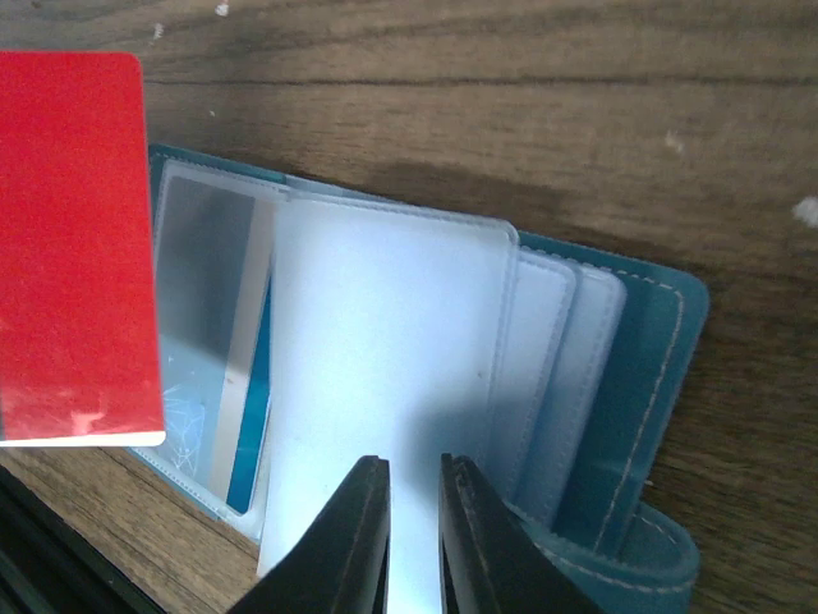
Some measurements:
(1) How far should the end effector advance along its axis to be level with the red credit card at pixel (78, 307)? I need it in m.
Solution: 0.023 m.
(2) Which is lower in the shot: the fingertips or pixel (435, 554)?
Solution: Pixel (435, 554).
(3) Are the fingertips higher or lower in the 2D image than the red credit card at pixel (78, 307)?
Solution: Lower.
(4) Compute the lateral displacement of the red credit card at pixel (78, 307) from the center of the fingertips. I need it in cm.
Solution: Left by 7.2 cm.
